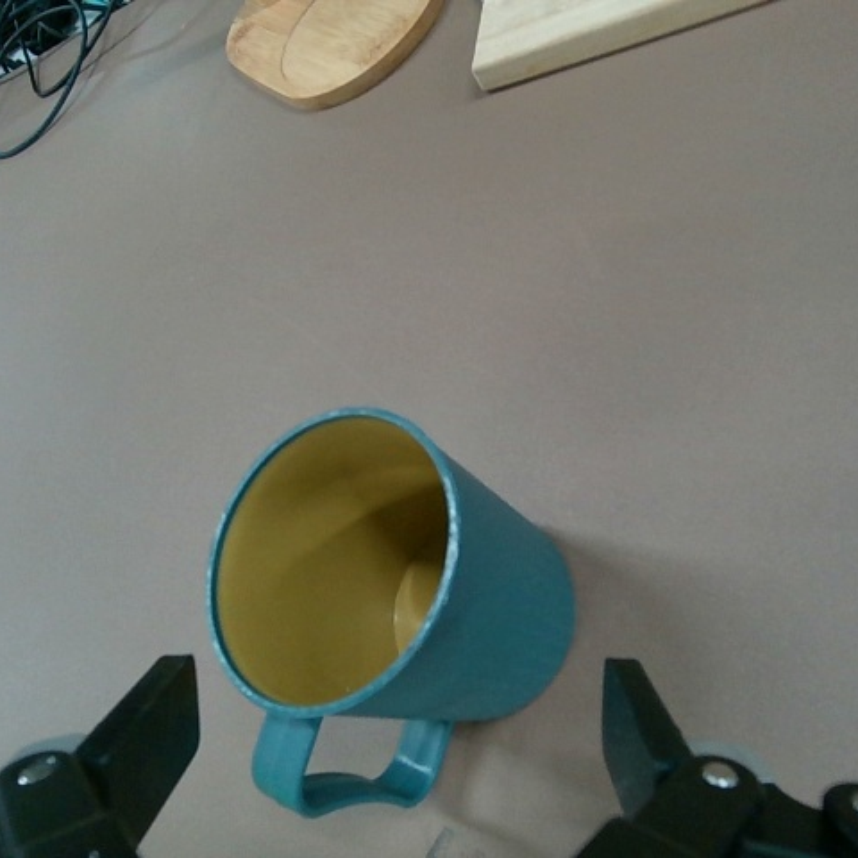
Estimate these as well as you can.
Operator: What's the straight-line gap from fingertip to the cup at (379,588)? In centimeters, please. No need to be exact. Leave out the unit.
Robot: 10
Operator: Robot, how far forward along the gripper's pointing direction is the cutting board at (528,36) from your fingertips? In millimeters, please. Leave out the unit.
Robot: 212
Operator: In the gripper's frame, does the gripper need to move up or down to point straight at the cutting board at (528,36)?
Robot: up
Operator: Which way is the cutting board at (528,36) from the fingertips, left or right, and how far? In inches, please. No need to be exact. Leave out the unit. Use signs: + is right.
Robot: +2
